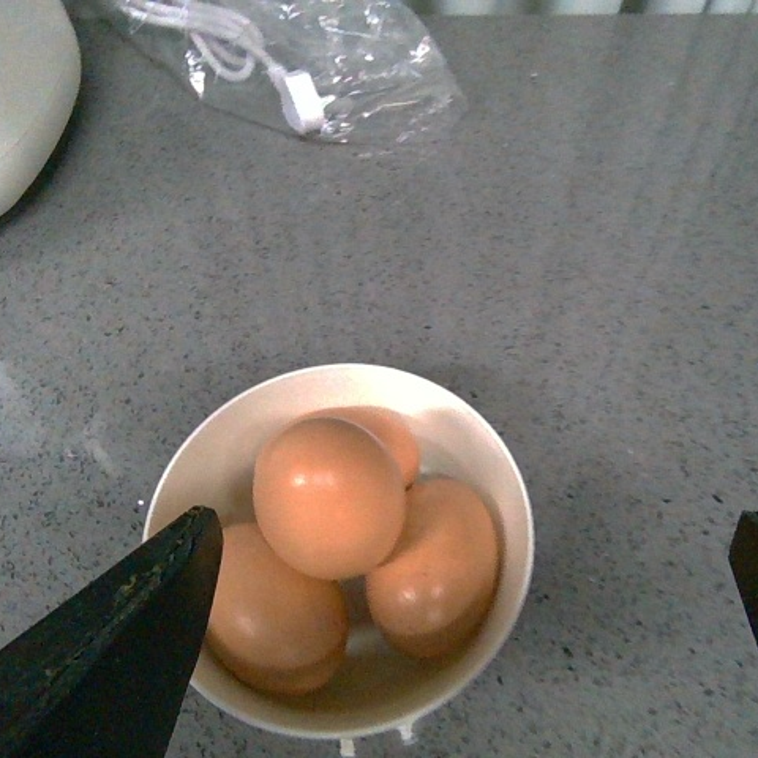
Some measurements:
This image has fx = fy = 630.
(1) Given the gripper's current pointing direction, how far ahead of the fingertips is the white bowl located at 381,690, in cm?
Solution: 4
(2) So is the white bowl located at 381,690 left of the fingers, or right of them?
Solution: left
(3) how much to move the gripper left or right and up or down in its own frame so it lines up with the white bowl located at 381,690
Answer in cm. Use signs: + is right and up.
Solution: [-2, -10]
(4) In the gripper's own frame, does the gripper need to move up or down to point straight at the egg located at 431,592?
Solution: down
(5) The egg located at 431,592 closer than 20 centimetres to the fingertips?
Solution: Yes
